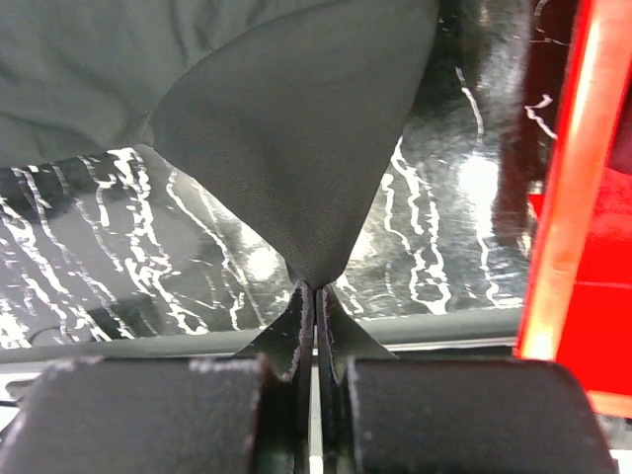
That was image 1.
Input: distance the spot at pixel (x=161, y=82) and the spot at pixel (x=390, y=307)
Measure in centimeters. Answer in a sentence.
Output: The 3D distance between the spot at pixel (x=161, y=82) and the spot at pixel (x=390, y=307) comes to 20.9cm.
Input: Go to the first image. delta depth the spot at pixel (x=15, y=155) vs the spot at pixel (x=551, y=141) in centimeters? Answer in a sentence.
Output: The distance from the camera to the spot at pixel (x=15, y=155) exceeds that to the spot at pixel (x=551, y=141) by 10.5cm.
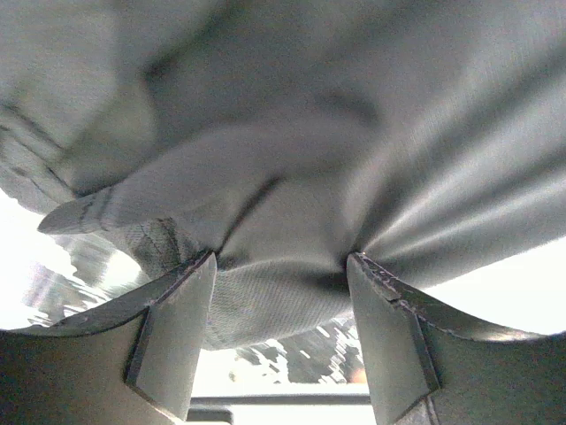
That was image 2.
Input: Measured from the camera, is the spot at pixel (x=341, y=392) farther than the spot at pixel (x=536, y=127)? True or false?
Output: True.
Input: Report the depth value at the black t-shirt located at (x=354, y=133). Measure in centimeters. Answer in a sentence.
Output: The camera is separated from the black t-shirt located at (x=354, y=133) by 11.2cm.
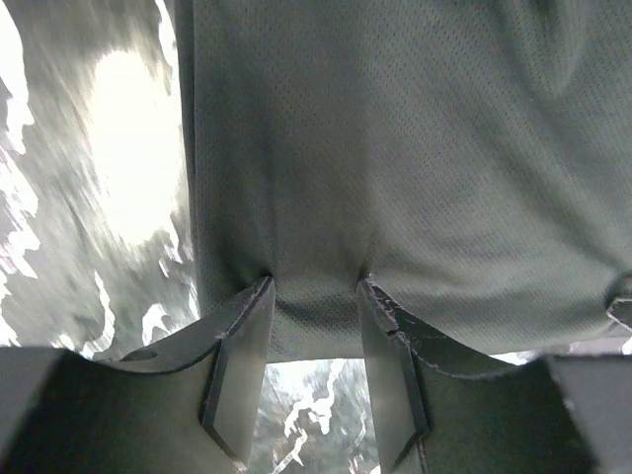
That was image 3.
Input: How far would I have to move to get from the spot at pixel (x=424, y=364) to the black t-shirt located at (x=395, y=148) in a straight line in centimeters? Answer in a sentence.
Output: A string stretched from the spot at pixel (x=424, y=364) to the black t-shirt located at (x=395, y=148) would measure 8.1cm.
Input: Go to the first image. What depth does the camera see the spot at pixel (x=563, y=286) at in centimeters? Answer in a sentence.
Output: The spot at pixel (x=563, y=286) sits 14.5cm from the camera.
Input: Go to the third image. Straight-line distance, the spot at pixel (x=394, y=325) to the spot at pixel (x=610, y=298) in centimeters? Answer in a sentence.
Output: The actual distance between the spot at pixel (x=394, y=325) and the spot at pixel (x=610, y=298) is close to 14.7cm.
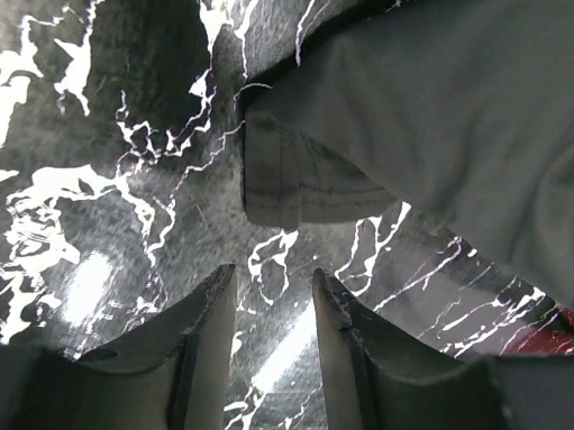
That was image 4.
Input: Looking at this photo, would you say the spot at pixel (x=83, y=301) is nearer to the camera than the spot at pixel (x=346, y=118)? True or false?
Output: False.
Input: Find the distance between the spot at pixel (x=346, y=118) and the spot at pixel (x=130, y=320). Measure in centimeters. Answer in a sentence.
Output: As the crow flies, the spot at pixel (x=346, y=118) to the spot at pixel (x=130, y=320) is 12.8cm.
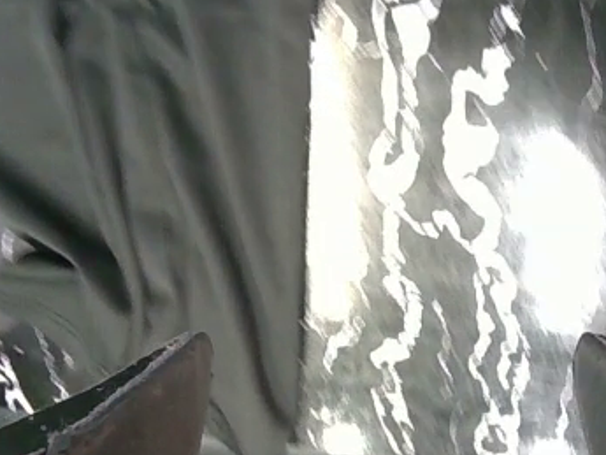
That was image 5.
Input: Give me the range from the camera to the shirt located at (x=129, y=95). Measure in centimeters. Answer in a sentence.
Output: As far as I can tell, the shirt located at (x=129, y=95) is 38.6cm from the camera.
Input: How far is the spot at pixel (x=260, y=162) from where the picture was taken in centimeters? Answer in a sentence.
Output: The z-distance from the camera to the spot at pixel (x=260, y=162) is 37.4cm.
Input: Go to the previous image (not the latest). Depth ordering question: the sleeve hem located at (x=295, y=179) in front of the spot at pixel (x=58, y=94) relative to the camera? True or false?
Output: False.
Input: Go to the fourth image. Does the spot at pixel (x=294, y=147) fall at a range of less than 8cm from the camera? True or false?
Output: False.
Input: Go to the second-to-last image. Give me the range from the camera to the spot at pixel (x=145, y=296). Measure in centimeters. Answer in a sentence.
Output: The scene depth at the spot at pixel (x=145, y=296) is 18.9cm.
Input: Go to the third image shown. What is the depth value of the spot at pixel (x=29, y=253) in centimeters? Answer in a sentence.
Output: The estimated depth of the spot at pixel (x=29, y=253) from the camera is 12.7cm.
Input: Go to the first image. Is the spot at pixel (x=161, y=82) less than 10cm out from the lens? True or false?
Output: False.
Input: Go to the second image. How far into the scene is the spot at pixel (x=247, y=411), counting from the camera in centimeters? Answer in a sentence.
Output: As far as I can tell, the spot at pixel (x=247, y=411) is 28.9cm from the camera.
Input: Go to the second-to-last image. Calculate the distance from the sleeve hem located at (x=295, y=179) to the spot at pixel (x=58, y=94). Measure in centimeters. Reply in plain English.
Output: Straight-line distance, the sleeve hem located at (x=295, y=179) to the spot at pixel (x=58, y=94): 8.7cm.
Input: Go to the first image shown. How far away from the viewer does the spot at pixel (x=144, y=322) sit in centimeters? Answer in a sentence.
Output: The spot at pixel (x=144, y=322) appears at a camera distance of 36.2cm.
